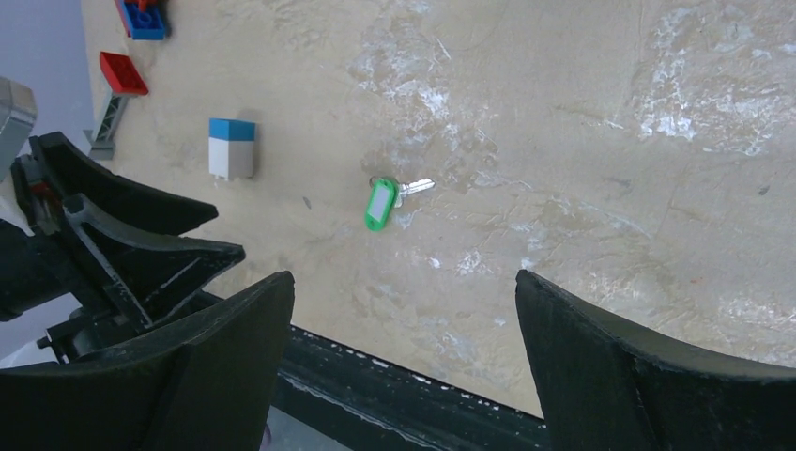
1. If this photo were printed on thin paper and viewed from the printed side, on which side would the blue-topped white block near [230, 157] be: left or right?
left
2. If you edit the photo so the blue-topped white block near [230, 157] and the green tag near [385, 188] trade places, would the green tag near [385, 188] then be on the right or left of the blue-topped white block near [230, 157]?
left
